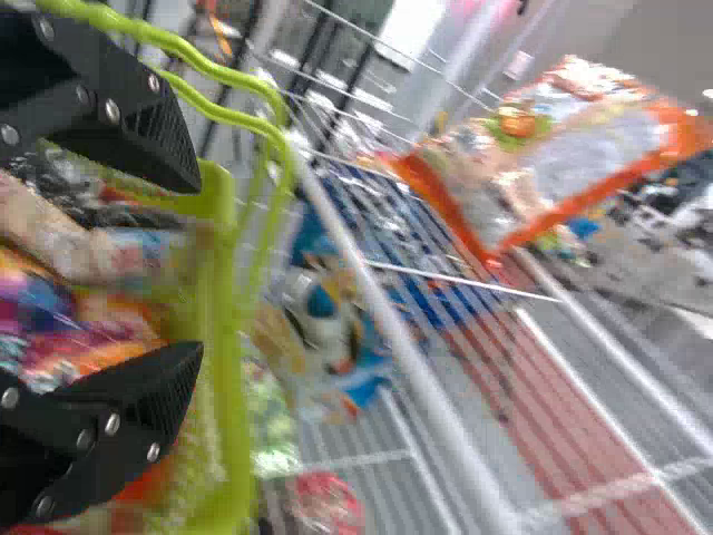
**Question:** Point column 328, row 214 — depth? In inches, please.
**Answer:** about 12.2 inches

**Question:** Point column 671, row 136 — depth? In inches, please.
**Answer:** about 14.0 inches

**Question:** Point column 628, row 49 — depth? In inches, please.
**Answer:** about 69.4 inches

